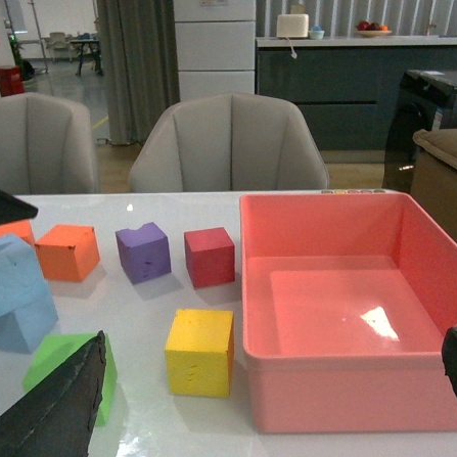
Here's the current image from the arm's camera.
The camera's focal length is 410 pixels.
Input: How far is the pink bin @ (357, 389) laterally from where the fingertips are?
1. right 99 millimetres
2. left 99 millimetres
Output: 1
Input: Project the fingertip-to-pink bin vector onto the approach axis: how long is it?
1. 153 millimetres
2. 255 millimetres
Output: 1
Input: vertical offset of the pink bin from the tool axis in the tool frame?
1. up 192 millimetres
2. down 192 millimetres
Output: 2
